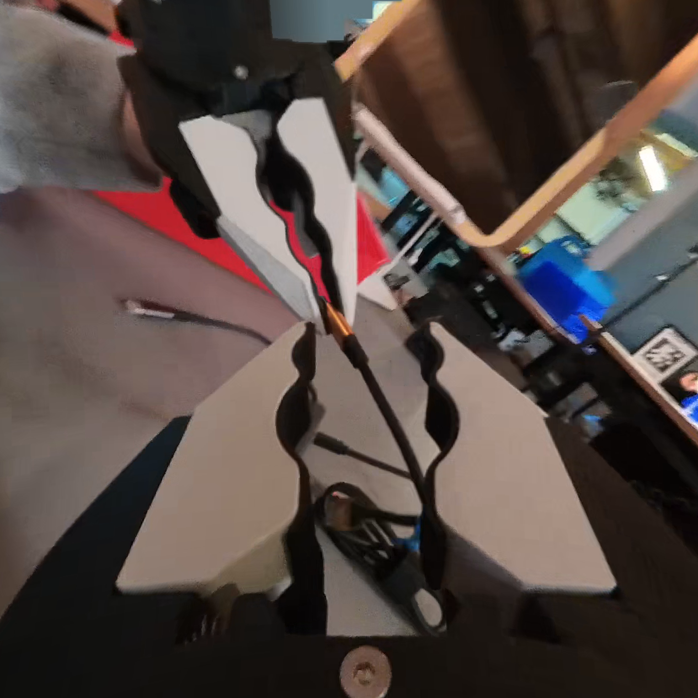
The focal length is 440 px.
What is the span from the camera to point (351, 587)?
0.27 metres

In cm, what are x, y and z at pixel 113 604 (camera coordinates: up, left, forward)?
(-3.5, 3.2, 6.1)

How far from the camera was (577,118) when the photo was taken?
23.11 inches

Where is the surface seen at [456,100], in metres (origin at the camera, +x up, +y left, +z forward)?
(0.335, -0.147, 0.609)

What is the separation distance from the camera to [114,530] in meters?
0.07

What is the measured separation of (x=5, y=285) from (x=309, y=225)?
0.599ft

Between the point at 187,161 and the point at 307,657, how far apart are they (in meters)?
0.18

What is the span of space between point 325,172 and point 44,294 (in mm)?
187

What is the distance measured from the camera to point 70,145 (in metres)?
0.25

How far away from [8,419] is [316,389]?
222mm

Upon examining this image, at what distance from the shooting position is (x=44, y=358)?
0.789 ft

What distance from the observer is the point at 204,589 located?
63 millimetres

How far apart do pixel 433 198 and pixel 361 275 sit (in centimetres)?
22.9

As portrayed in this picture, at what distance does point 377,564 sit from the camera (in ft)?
0.91

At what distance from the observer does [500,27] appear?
60.1 cm

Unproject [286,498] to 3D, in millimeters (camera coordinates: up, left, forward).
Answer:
(-26, 10, 76)

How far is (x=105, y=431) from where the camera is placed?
23.4 centimetres
